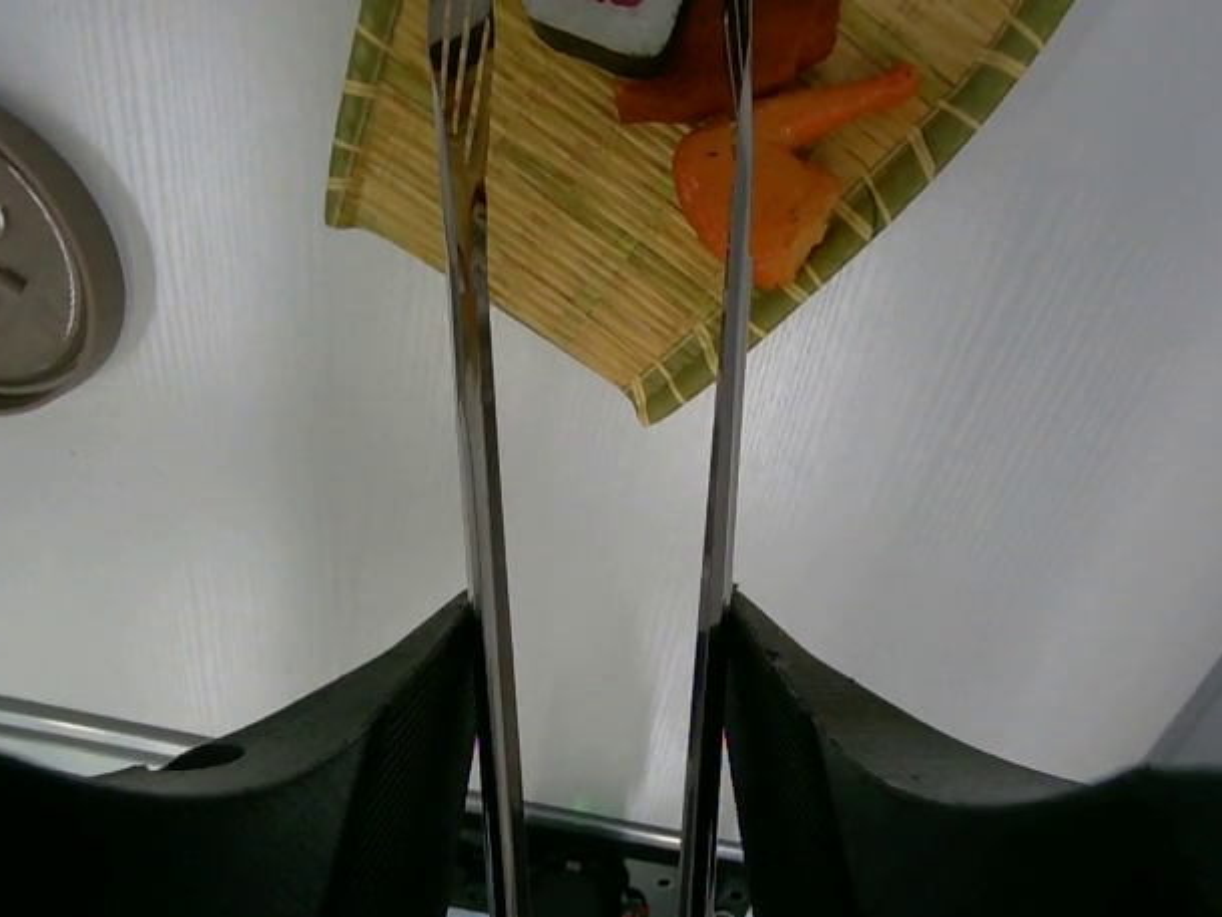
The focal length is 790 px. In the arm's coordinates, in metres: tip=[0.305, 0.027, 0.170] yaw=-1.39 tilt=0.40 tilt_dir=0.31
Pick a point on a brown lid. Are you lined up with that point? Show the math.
Brown lid: pixel (49, 271)
Spot straight below the gripper: (623, 373)
Gap right in the image: about -0.208 m
Gap up in the image: about 0.024 m
Image right, in the arm's axes = (cos(yaw), sin(yaw)) = (cos(-1.39), sin(-1.39)) = (0.180, -0.984)
Image up, in the arm's axes = (-sin(yaw), cos(yaw)) = (0.984, 0.180)
Move = gap right * image right + gap up * image up = -0.208 * (0.180, -0.984) + 0.024 * (0.984, 0.180) = (-0.014, 0.209) m
New position = tip + move = (0.305, 0.027) + (-0.014, 0.209) = (0.291, 0.236) m
Length of the move = sqrt((-0.014)^2 + 0.209^2) = 0.209 m
Lined up (within 0.02 m)? 0.209 >= 0.02, so no
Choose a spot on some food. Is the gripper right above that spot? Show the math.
Food: pixel (793, 191)
Spot straight below the gripper: (623, 373)
Gap right in the image: about 0.047 m
Gap up in the image: about 0.059 m
Image right, in the arm's axes = (cos(yaw), sin(yaw)) = (cos(-1.39), sin(-1.39)) = (0.180, -0.984)
Image up, in the arm's axes = (-sin(yaw), cos(yaw)) = (0.984, 0.180)
Move = gap right * image right + gap up * image up = 0.047 * (0.180, -0.984) + 0.059 * (0.984, 0.180) = (0.067, -0.036) m
New position = tip + move = (0.305, 0.027) + (0.067, -0.036) = (0.372, -0.009) m
Length of the move = sqrt(0.067^2 + (-0.036)^2) = 0.076 m
Lined up (within 0.02 m)? 0.076 >= 0.02, so no
